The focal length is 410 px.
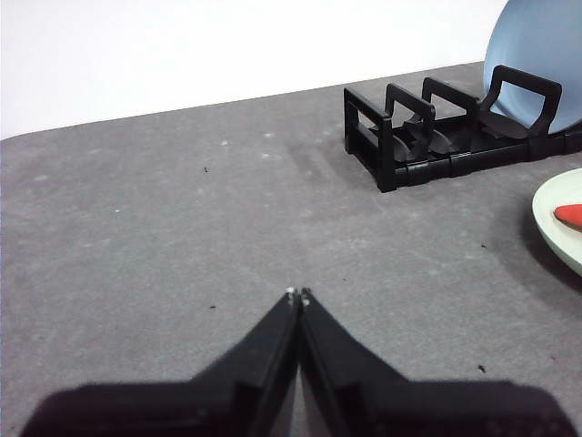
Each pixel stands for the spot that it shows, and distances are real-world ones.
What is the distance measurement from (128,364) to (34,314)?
0.107 metres

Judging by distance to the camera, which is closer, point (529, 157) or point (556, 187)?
point (556, 187)

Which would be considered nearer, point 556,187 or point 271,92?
point 556,187

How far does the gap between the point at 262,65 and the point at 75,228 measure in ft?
1.507

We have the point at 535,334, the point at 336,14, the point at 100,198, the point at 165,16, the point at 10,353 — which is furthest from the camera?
the point at 336,14

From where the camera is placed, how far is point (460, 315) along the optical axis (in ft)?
0.921

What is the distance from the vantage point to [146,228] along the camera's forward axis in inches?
16.17

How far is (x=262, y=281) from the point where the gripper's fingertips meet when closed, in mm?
200

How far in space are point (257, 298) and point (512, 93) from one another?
0.405 m

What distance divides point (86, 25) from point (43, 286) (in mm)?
481

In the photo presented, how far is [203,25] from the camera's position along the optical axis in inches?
27.12

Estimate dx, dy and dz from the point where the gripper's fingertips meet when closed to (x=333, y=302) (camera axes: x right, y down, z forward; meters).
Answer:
(0.026, 0.034, 0.169)

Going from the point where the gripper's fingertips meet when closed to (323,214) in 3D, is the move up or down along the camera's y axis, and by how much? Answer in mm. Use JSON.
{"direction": "up", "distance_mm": 32}

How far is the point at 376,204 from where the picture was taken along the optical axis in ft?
1.344

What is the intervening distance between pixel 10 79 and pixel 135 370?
2.012 feet

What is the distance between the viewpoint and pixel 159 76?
0.710 m

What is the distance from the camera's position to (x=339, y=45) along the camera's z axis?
765 mm

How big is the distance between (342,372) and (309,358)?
0.71 inches

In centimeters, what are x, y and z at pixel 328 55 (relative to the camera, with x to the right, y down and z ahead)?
(5.7, -30.3, 76.9)

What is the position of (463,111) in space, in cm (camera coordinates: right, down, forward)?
(24.6, -16.0, 61.6)

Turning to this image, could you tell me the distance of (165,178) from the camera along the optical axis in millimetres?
503

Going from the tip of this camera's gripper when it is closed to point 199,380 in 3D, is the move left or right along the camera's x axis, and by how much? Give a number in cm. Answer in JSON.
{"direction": "left", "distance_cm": 1.9}

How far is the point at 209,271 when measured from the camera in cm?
34.6

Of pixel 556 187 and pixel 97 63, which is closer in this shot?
pixel 556 187

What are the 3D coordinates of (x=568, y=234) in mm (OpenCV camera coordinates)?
(218, 12, 335)

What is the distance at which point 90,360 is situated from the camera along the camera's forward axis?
0.917 feet

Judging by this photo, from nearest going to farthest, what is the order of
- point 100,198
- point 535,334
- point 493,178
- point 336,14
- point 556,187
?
point 535,334, point 556,187, point 493,178, point 100,198, point 336,14
